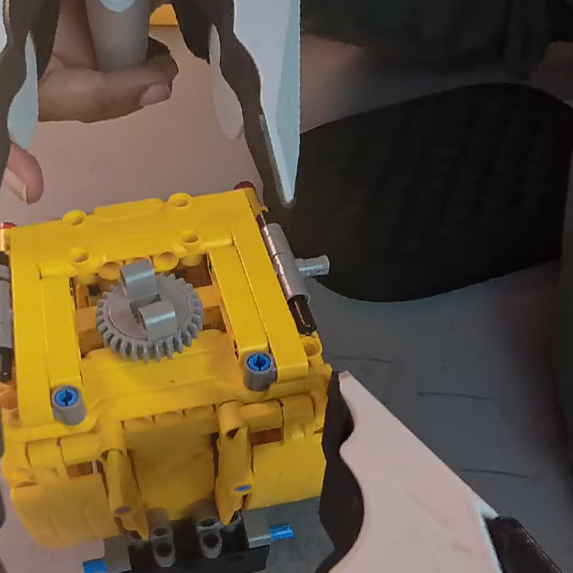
Q1. Estimate the distance between the camera and pixel (201, 62). A rough figure will do.
A1. 45 cm

Q2. How far is pixel (477, 553) to pixel (58, 194)? A rough figure will do.
A2. 32 cm

Q3. How far away from the viewer does pixel (477, 553) sit? A rough figure will do.
A3. 8 cm

Q4. Where along the depth axis is pixel (318, 196), counting from the camera? A rough figure will do.
A4. 33 cm

Q5. Please determine whether pixel (168, 446) is closer to the camera than pixel (58, 194).
A5. yep

Q6. Which one is farther, camera-wise: pixel (126, 34) or pixel (129, 335)?
A6. pixel (126, 34)

